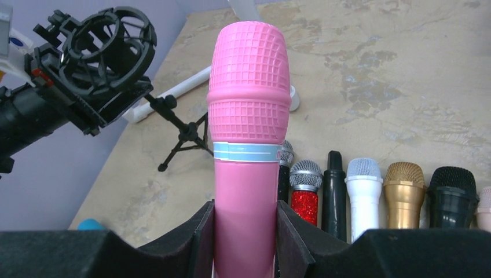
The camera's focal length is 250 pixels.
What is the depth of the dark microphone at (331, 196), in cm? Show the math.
True size ≈ 3.1 cm
Opposite edges: (323, 196), (345, 196)
Size in pixels = 345 − 323 = 22 px
Distance = focal length × true size ÷ size in pixels = 250 × 3.1 ÷ 22 = 35.2 cm
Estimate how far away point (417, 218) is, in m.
0.305
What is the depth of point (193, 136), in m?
0.446
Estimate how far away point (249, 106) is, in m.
0.118
